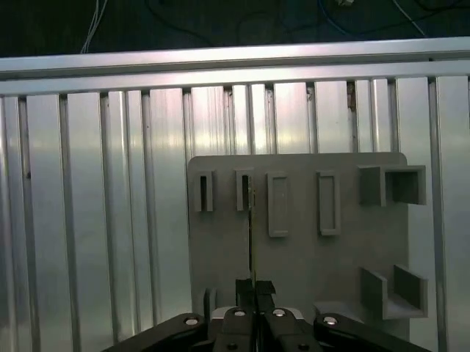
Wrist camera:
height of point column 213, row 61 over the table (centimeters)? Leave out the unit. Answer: 0.0
